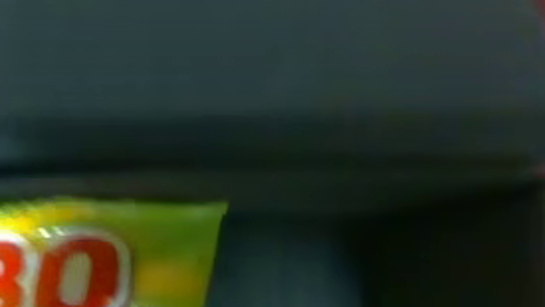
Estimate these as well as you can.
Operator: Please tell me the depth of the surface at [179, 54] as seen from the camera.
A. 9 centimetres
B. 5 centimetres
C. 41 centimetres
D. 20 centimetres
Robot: A. 9 centimetres
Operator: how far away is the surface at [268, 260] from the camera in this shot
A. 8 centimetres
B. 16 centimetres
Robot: B. 16 centimetres
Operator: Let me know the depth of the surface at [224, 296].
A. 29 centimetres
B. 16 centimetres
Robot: B. 16 centimetres
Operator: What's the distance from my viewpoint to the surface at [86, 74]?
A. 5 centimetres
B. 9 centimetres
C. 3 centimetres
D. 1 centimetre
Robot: B. 9 centimetres
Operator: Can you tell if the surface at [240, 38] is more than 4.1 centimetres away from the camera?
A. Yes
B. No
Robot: A. Yes
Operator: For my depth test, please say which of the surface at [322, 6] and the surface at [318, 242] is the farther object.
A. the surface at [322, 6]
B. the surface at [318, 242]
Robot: B. the surface at [318, 242]
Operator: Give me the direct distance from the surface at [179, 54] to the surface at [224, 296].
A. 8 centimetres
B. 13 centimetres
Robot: A. 8 centimetres
